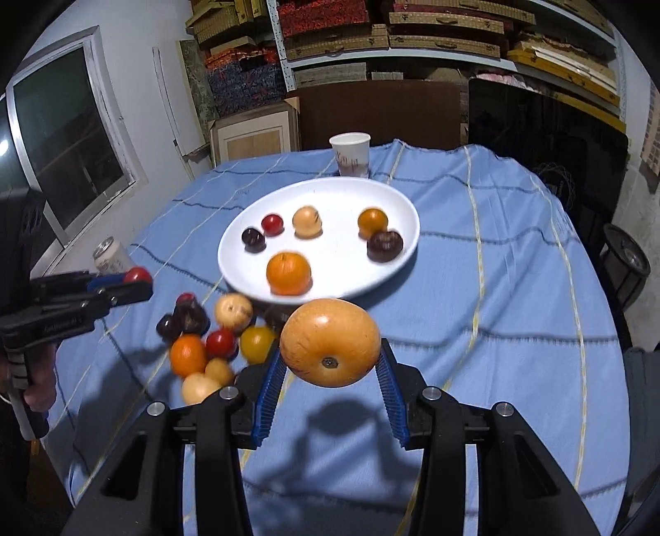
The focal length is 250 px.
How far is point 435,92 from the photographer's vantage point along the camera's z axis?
870mm

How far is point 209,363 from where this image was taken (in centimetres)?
20.8

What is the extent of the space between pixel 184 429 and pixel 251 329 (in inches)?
6.37

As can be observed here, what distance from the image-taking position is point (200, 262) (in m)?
0.35

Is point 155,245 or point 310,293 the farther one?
point 155,245

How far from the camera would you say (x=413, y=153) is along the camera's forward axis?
1.644 ft

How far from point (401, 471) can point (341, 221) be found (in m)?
0.31

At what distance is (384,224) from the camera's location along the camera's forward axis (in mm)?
299

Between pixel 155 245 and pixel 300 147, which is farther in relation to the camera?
pixel 300 147

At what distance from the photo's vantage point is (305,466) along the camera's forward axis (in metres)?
0.16

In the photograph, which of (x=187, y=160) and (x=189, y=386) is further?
(x=187, y=160)

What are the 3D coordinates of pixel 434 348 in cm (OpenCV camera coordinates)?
(9.3, 6.1, 21.1)

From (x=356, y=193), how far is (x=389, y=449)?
1.125ft

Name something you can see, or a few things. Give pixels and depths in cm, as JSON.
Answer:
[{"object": "blue-clothed counter", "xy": [495, 313], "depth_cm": 20.1}, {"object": "pale orange fruit", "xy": [330, 349], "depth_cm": 9.9}, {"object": "white plate", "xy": [333, 257], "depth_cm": 30.5}]

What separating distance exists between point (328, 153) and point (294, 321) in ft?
1.86

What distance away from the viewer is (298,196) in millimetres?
401

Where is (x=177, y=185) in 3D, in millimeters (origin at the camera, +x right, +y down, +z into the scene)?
(-960, -593, 1290)

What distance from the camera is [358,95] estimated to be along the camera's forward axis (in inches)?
39.66
